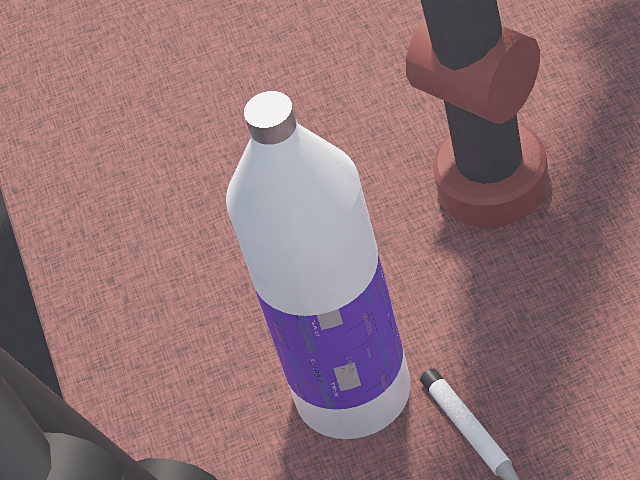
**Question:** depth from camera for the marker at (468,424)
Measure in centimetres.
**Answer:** About 129 cm

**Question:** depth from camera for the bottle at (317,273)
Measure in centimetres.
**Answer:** About 117 cm

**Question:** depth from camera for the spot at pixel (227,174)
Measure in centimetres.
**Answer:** About 150 cm

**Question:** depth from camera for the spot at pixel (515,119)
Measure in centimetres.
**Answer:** About 138 cm

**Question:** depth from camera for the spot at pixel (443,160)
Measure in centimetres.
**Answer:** About 142 cm

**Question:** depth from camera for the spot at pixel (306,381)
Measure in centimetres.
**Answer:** About 127 cm

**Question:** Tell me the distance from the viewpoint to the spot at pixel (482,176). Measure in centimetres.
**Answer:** About 140 cm

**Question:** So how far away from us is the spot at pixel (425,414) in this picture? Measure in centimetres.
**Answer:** About 132 cm

